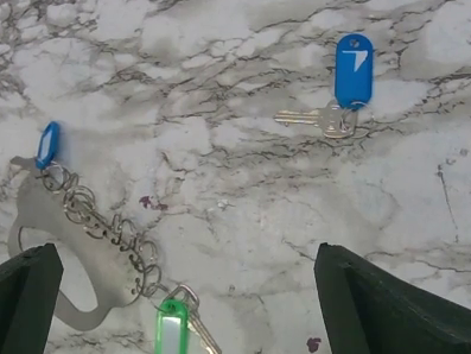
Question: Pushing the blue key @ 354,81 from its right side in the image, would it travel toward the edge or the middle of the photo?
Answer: The middle.

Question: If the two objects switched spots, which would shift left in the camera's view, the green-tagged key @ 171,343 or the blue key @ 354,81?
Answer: The blue key.

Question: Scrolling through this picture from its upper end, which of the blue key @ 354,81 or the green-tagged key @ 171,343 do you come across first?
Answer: The blue key.

